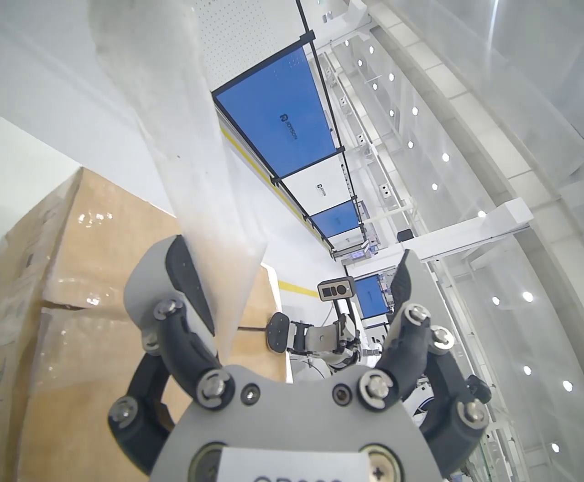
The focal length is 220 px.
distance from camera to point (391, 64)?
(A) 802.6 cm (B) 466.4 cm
A
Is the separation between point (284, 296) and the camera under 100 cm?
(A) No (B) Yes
A
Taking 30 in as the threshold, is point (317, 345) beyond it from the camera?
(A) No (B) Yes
A
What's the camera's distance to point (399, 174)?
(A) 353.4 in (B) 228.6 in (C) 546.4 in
A
